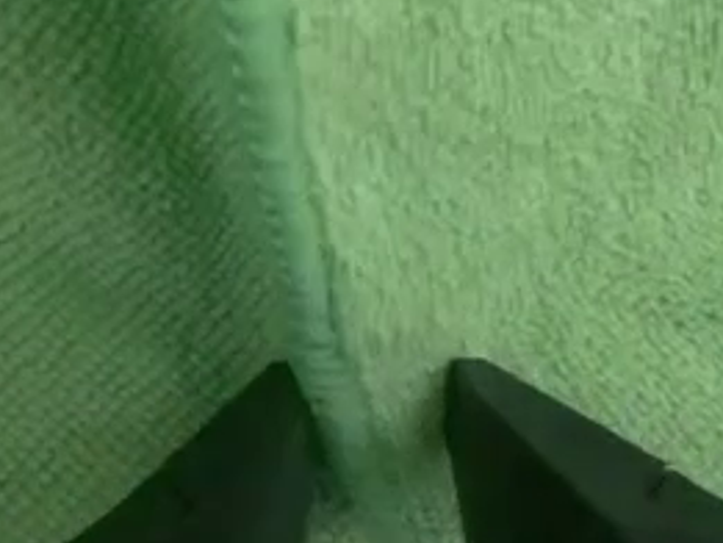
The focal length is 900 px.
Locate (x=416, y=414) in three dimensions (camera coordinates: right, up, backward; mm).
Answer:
(7, -18, -113)

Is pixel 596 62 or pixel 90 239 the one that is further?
pixel 596 62

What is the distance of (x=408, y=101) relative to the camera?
116mm

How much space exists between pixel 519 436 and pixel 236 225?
4.3 centimetres

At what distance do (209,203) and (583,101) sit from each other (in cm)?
5.9

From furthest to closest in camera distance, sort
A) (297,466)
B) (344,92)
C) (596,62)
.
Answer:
1. (596,62)
2. (344,92)
3. (297,466)

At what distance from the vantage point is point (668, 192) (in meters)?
0.139

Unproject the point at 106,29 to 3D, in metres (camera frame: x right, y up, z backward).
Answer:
(-0.030, 0.028, -0.102)

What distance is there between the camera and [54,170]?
0.099m

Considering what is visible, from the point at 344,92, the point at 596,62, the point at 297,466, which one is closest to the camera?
the point at 297,466

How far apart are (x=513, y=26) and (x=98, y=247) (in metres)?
0.065

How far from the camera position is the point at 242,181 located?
0.347 feet

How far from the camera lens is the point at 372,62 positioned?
11.2cm

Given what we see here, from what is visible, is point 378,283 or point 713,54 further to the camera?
point 713,54

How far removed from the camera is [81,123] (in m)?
0.101

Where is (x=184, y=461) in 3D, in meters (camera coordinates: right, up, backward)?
(-0.015, -0.016, -0.077)

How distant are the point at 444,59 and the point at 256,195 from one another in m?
0.033

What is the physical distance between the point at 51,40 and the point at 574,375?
0.082 m

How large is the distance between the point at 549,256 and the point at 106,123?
6.3cm

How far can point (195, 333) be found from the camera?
106 mm

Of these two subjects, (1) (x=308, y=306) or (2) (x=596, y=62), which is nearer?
(1) (x=308, y=306)

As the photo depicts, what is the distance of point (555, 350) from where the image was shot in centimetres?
12.8

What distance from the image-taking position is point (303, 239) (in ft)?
0.345
